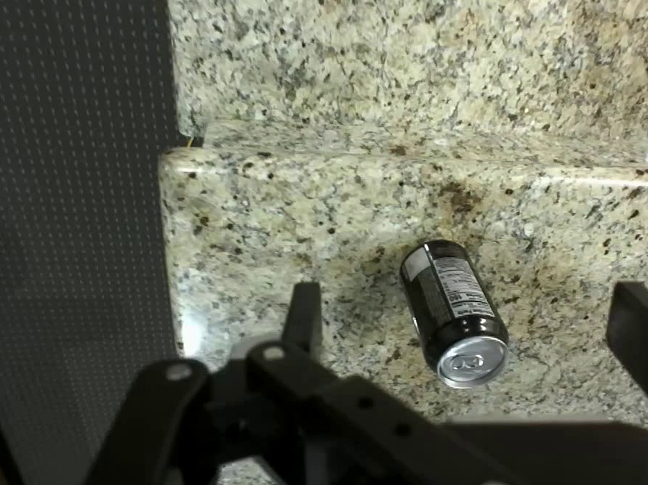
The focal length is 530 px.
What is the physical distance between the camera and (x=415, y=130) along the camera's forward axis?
0.525 m

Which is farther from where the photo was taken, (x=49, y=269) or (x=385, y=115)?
(x=49, y=269)

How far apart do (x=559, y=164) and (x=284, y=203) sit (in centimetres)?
24.5

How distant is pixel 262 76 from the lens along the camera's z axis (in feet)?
1.591

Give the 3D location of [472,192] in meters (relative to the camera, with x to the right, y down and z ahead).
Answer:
(0.126, -0.042, 0.442)

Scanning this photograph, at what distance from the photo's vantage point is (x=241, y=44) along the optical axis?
0.468 m

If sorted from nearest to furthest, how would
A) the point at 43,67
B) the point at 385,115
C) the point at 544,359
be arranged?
the point at 385,115 < the point at 544,359 < the point at 43,67

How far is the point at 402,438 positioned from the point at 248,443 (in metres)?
0.047

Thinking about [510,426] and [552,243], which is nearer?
[510,426]

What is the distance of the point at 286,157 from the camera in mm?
421

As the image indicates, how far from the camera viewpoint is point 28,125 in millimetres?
1324

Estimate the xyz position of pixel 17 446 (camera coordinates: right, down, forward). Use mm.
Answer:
(-1069, 718, 1965)

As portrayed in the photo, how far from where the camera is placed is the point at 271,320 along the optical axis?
1.637ft

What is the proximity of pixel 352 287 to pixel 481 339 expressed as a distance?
0.481 feet

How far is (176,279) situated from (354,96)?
0.762 feet

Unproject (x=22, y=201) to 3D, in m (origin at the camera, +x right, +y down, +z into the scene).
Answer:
(-0.763, -0.104, 1.435)

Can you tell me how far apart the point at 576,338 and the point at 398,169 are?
0.307 metres

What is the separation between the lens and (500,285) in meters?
0.509

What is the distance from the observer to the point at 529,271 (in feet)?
1.644

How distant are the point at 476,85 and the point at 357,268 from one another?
214 mm

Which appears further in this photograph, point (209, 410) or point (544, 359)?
point (544, 359)

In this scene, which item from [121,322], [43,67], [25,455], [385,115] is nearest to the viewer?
[385,115]

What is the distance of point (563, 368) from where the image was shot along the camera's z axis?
595mm
